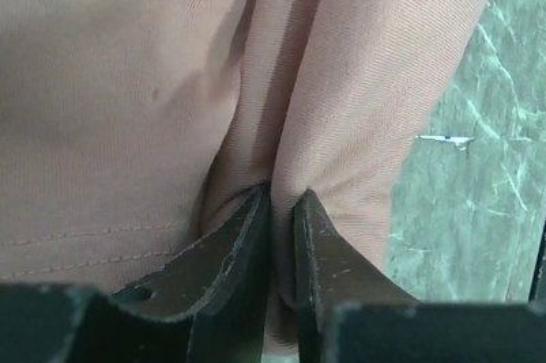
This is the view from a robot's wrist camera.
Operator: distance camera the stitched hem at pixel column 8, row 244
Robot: 113 millimeters
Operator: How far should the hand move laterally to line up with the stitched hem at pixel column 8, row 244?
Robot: left: 57 millimeters
